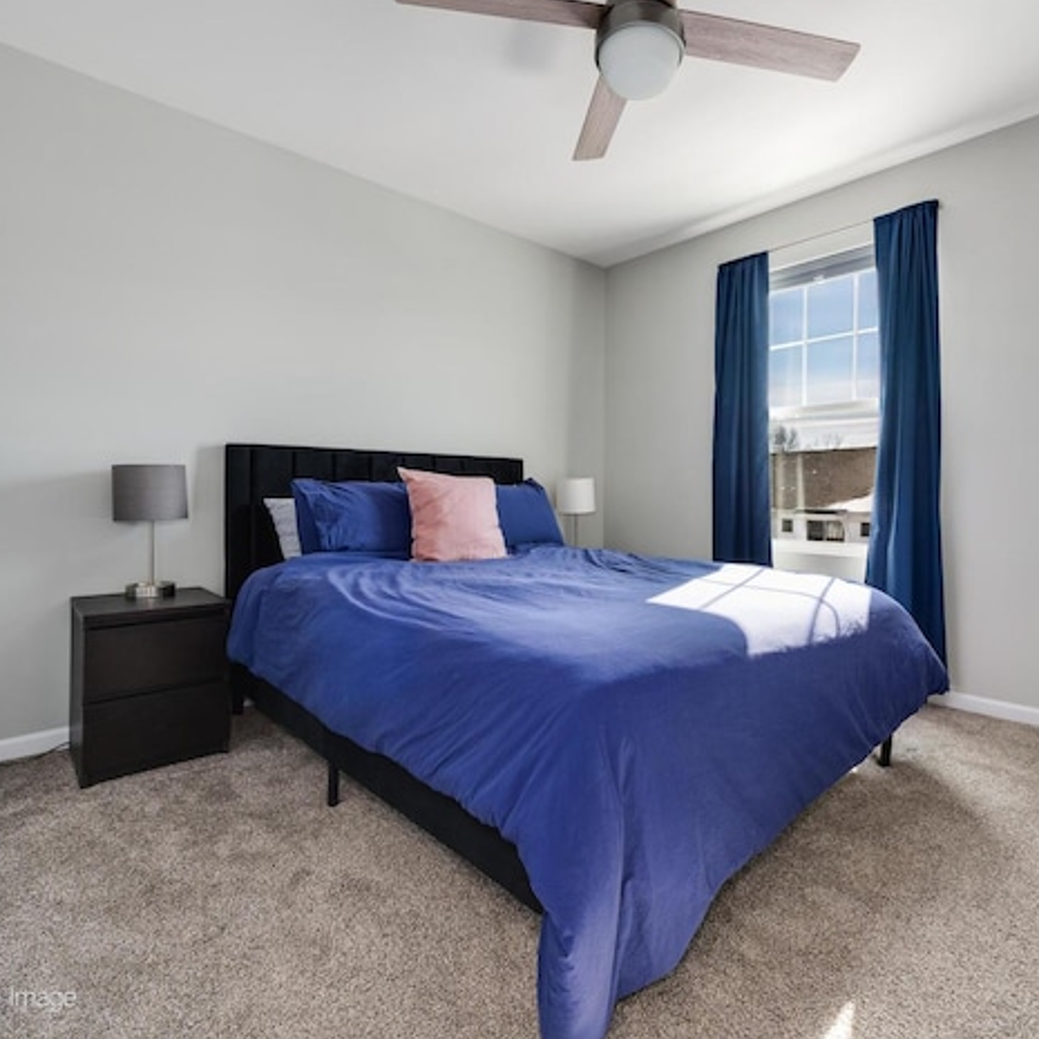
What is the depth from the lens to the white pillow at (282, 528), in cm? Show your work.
Opposite edges: (278, 497), (287, 560)
Real size across the view ≈ 29.6 cm
Size in the image = √((287 − 278)² + (560 − 497)²) = 64 px
Focal length ≈ 630 px
Distance = focal length × real size ÷ size in the image = 630 × 29.6 ÷ 64 = 291.4 cm
